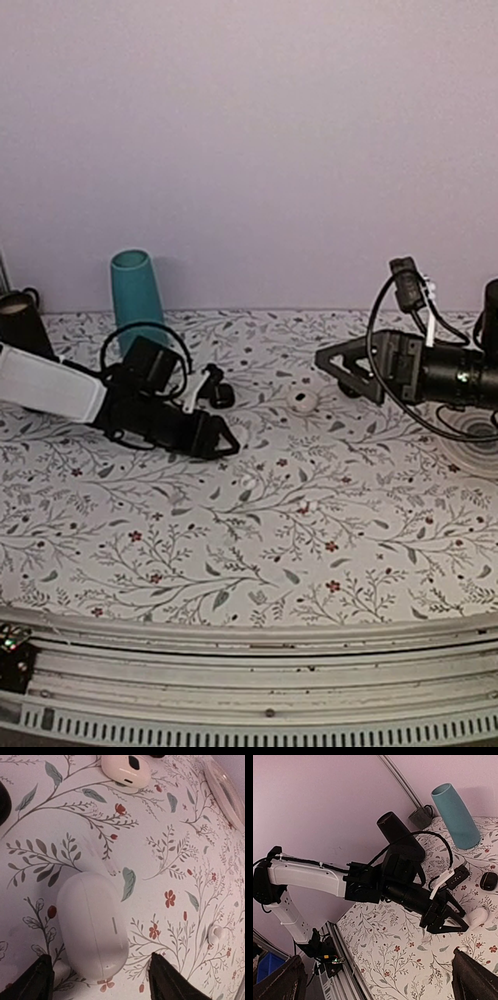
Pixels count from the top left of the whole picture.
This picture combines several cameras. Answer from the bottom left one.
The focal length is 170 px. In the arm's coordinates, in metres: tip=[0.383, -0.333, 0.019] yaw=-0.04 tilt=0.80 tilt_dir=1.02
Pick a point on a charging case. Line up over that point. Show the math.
Charging case: at (92, 926)
Where the gripper would land: (101, 963)
Offset right in the picture: about -0.009 m
Offset up in the picture: about 0.023 m
Picture right, in the arm's axes = (cos(yaw), sin(yaw)) = (cos(-0.04), sin(-0.04)) = (0.999, -0.040)
Picture up, in the arm's axes = (-sin(yaw), cos(yaw)) = (0.040, 0.999)
Move = offset right * picture right + offset up * picture up = -0.009 * (0.999, -0.040) + 0.023 * (0.040, 0.999) = (-0.008, 0.023) m
Goal = tip + move = (0.383, -0.333) + (-0.008, 0.023) = (0.375, -0.310) m
Length of the move = sqrt((-0.008)^2 + 0.023^2) = 0.024 m
Lined up already (within 0.02 m)? 0.024 >= 0.02, so no
